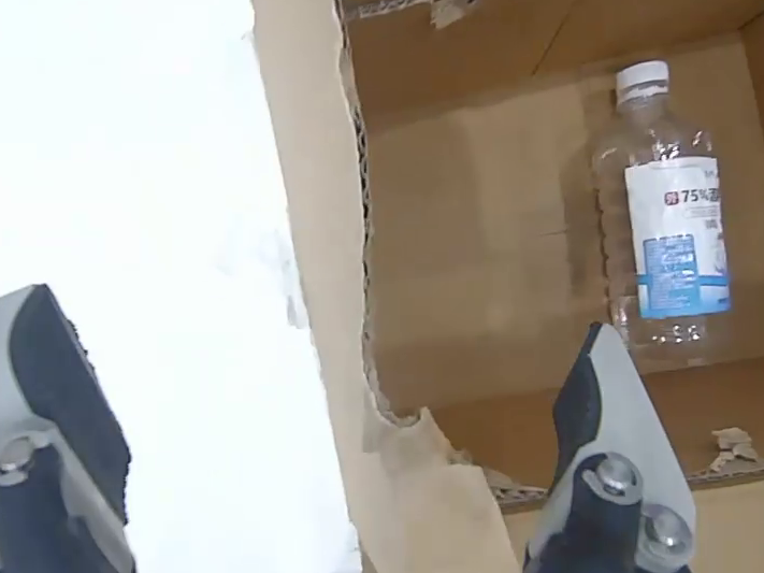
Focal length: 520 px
Does the blue-and-white label stretch wider than 82mm? (Y/N) Answer: N.
